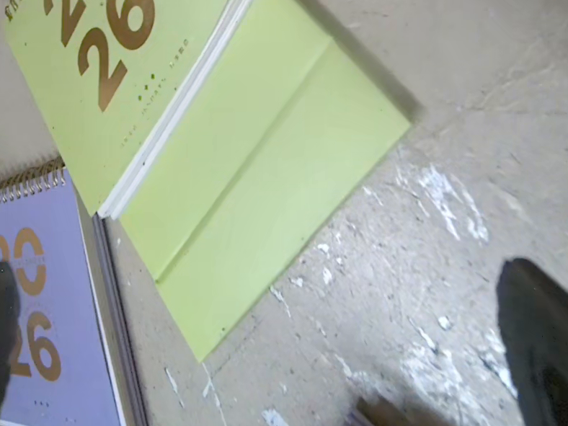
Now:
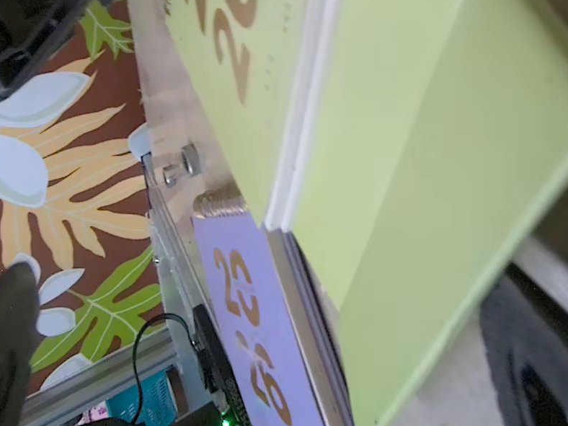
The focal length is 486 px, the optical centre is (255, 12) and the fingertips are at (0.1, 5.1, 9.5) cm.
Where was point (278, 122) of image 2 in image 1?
[145, 126]
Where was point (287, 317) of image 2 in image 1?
[86, 281]
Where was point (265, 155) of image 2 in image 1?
[119, 151]
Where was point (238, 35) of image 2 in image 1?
[116, 53]
